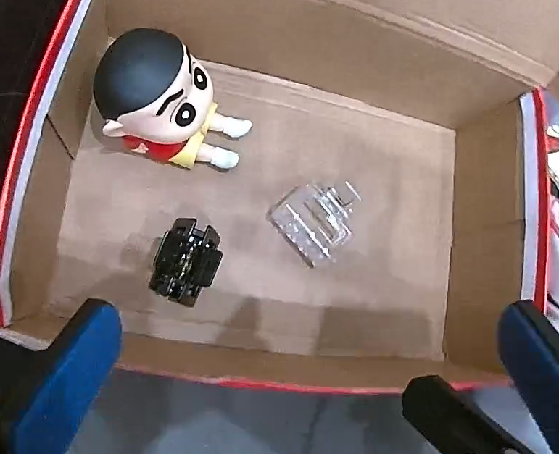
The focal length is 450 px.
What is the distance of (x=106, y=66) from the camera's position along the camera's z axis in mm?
221

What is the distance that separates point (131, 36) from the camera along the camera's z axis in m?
0.222

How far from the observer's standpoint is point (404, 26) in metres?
0.240

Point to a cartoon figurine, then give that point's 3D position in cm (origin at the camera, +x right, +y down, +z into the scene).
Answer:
[163,111], at (-6.4, -6.1, 23.1)

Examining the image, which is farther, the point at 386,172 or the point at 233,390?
the point at 386,172

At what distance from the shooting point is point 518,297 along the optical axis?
0.900ft

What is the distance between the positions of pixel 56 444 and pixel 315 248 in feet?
0.844

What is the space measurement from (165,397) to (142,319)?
54mm

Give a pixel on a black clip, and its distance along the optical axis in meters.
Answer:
[185, 263], 0.253 meters

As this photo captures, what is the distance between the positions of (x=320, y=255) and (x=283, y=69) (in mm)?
140

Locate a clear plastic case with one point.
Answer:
(316, 224)

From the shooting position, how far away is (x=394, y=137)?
0.355 m

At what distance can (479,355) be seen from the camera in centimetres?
30.0

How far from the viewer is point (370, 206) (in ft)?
1.121

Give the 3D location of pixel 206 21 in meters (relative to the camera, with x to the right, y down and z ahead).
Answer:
(-0.049, -0.132, 0.264)

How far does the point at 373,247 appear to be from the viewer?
0.338 m

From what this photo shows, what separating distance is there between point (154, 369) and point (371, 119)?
0.853ft

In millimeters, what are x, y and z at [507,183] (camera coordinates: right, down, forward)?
(170, -30, 300)

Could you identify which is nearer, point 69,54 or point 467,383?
point 69,54
